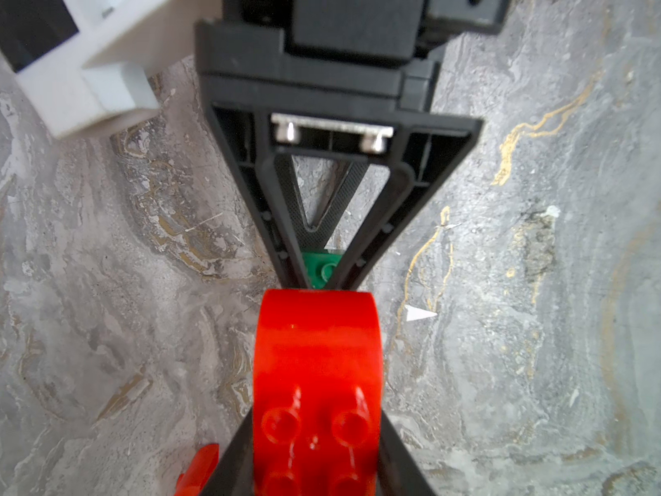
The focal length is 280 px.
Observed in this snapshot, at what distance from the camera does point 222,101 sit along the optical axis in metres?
0.061

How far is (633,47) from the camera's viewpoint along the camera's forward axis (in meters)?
0.161

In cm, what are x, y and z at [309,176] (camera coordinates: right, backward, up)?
(-1.3, -16.5, 4.0)

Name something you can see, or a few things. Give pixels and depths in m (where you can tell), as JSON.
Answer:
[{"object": "dark green brick", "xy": [322, 267]}, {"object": "rounded red brick", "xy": [316, 344], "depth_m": 0.070}]

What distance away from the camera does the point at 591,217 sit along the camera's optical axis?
0.560 ft

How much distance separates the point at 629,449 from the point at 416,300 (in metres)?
0.166

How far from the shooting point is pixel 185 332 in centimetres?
17.6

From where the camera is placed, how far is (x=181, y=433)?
7.22 inches

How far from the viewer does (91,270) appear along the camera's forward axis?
17.0 cm

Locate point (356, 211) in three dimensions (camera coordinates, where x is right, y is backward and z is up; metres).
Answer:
(0.015, -0.168, 0.020)

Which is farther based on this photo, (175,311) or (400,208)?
(175,311)

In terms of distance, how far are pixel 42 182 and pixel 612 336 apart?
0.363 meters

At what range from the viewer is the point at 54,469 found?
18.6 centimetres

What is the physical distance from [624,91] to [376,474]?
8.65 inches

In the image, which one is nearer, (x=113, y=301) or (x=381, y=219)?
(x=381, y=219)

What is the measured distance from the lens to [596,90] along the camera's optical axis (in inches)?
6.42

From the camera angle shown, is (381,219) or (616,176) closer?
(381,219)

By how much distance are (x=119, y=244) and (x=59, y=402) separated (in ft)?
0.386
